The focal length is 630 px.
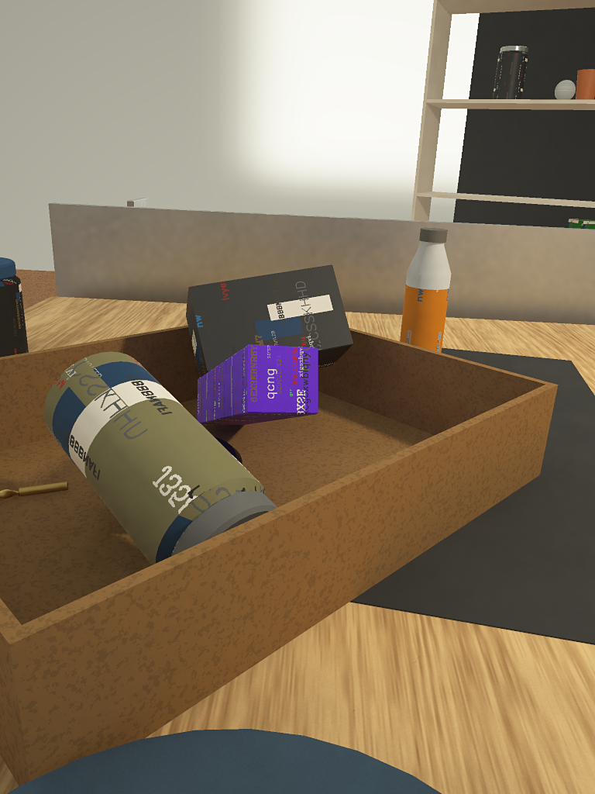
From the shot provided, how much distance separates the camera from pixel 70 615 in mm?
212

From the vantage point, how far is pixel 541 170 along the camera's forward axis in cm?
449.2

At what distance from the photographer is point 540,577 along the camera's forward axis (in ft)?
1.206

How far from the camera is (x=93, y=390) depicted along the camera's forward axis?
1.113 feet

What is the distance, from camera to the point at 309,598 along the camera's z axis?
12.24 inches

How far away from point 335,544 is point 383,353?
0.285m

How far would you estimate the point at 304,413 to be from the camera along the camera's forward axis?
14.41 inches

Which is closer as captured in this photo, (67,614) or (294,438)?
(67,614)

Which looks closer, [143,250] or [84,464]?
[84,464]

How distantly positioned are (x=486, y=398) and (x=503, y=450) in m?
0.084

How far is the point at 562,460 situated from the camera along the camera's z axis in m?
0.519

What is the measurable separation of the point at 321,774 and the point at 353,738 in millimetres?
37

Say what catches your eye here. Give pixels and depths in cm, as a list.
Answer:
- bottle (427, 292): 70.4 cm

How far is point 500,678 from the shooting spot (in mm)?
294

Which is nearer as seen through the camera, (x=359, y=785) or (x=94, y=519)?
(x=359, y=785)

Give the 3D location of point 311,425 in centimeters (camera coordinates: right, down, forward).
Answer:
(1.2, 2.5, 55.7)

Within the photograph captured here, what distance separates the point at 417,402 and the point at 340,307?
109 millimetres

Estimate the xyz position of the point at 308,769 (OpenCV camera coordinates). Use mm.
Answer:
(4, 136, 228)
